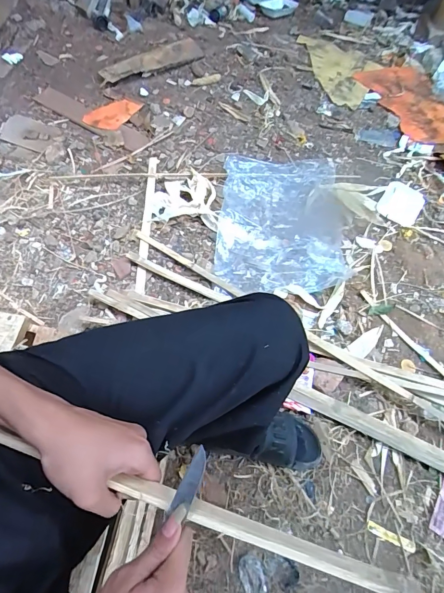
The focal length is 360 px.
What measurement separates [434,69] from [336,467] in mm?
1514

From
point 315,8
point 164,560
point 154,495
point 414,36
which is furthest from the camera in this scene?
point 315,8

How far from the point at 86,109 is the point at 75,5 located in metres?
0.662

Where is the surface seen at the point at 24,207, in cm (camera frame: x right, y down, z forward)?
(-58.6, -26.4, 107.4)

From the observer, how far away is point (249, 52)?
1.481 m

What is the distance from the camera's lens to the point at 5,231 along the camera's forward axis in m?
1.026

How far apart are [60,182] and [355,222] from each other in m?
0.913

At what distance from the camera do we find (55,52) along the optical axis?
57.30 inches

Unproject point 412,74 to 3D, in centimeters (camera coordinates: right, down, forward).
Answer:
(74.0, -86.0, 140.7)

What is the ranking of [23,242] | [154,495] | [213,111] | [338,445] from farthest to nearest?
1. [213,111]
2. [23,242]
3. [338,445]
4. [154,495]

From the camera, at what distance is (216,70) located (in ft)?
4.795

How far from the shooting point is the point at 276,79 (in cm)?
142.9

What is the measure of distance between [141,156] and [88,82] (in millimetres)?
462

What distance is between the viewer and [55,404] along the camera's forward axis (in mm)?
321

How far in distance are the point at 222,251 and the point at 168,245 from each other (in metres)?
0.154

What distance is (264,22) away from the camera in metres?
1.538

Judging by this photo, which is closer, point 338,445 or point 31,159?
point 338,445

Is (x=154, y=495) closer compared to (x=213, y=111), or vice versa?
(x=154, y=495)

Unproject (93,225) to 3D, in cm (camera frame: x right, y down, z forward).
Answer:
(-37.3, -20.5, 105.6)

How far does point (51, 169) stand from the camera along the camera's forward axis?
1.161 meters

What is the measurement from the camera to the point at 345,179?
3.926ft

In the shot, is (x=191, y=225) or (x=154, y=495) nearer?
(x=154, y=495)

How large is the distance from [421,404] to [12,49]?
185.0 cm
